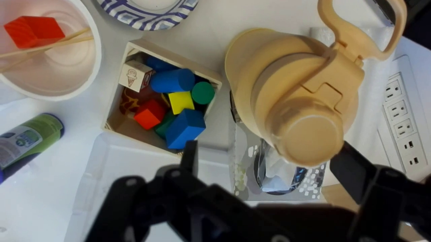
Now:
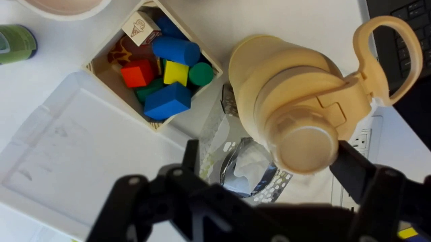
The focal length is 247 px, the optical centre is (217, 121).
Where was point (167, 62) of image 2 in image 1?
[169, 95]
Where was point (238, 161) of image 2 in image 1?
[266, 162]
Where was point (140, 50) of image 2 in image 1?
[143, 94]
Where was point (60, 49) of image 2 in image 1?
[81, 119]
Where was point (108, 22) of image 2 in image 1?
[108, 80]
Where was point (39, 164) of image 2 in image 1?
hidden
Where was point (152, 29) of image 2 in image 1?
[143, 72]
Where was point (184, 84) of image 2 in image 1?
[192, 108]
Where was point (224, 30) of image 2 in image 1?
[209, 41]
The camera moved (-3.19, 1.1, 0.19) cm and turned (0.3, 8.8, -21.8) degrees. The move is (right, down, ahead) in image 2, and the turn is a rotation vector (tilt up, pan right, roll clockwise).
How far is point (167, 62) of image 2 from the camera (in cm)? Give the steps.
Same point in image 1: (169, 95)
Lens distortion: small
With the camera's turn undone = (169, 95) rotated by (-0.3, -8.8, 21.8) degrees = (143, 71)
Shift in x = 143 − 167 = -24 px
Pixels from centre = 143 − 217 = -74 px
Depth = (focal length × move right − pixels from centre × move ahead) ÷ shift = (247 × (-3.19) − (-74) × 0.19) ÷ (-24) = (-787.93 − (-14.06)) ÷ (-24) = -773.87 ÷ (-24) = 32.2 cm
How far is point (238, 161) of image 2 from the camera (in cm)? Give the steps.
Same point in image 1: (266, 162)
Lens distortion: small
With the camera's turn undone = (266, 162) rotated by (-0.3, -8.8, 21.8) degrees = (210, 171)
Shift in x = 210 − 238 = -28 px
Pixels from centre = 210 − 217 = -7 px
Depth = (focal length × move right − pixels from centre × move ahead) ÷ shift = (247 × (-3.19) − (-7) × 0.19) ÷ (-28) = (-787.93 − (-1.33)) ÷ (-28) = -786.6 ÷ (-28) = 28.1 cm
